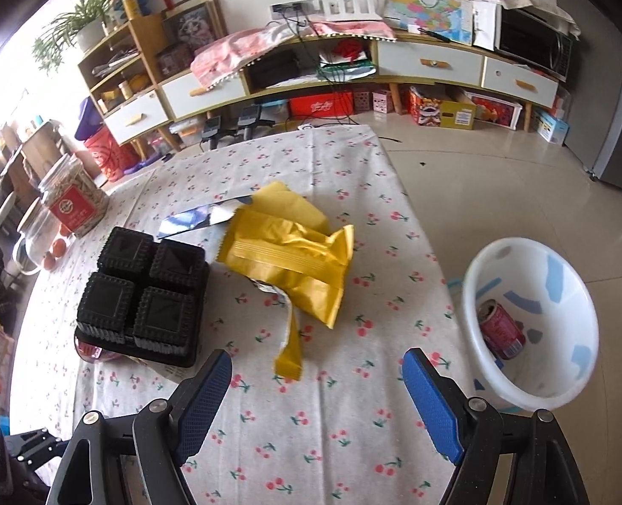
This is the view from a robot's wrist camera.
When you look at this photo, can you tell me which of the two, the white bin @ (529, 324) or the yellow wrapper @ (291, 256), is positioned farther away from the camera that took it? The white bin
